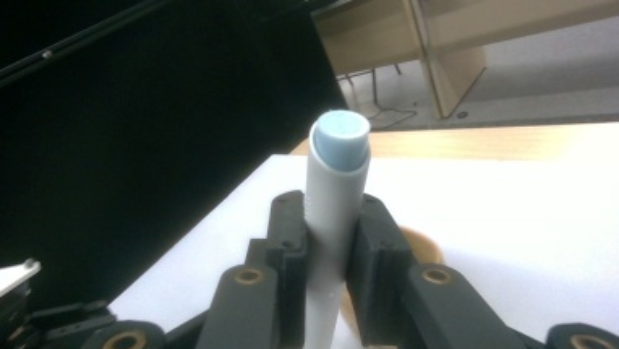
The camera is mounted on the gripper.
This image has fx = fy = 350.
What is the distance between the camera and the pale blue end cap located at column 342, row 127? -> Approximately 7.1 cm
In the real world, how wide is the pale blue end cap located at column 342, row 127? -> Approximately 1.1 cm
